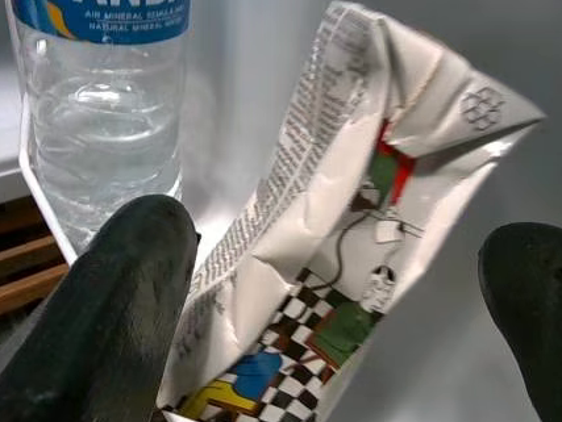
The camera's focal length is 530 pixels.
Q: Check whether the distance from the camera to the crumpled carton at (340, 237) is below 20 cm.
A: Yes.
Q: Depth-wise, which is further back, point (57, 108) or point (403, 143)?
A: Point (57, 108) is farther.
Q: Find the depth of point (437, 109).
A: Depth: 9.6 cm.
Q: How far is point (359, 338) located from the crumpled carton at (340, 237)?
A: Close to 2.3 cm.
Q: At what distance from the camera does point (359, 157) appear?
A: It's about 10.0 cm away.
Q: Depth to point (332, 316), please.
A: 11.0 cm.
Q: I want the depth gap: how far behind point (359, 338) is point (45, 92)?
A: I'd say 8.4 cm.
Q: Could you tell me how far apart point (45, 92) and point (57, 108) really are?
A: They're about 0.7 cm apart.
